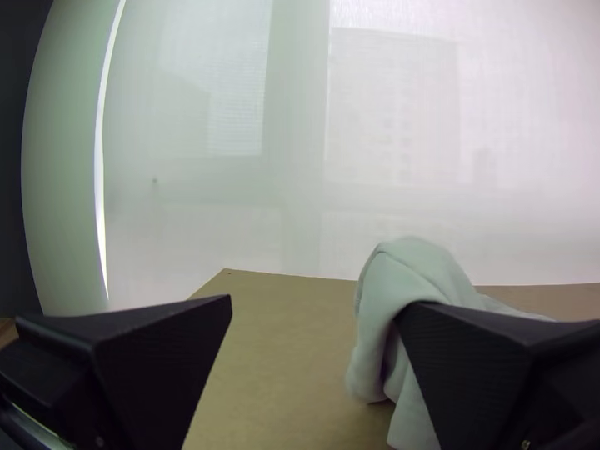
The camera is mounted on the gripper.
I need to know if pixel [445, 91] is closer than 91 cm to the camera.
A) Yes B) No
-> A)
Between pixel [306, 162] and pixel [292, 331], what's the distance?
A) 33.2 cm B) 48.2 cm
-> A)
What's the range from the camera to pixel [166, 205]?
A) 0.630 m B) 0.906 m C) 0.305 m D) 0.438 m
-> A)
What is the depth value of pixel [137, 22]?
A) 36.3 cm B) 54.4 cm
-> B)
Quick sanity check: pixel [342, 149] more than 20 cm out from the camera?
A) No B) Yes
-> B)
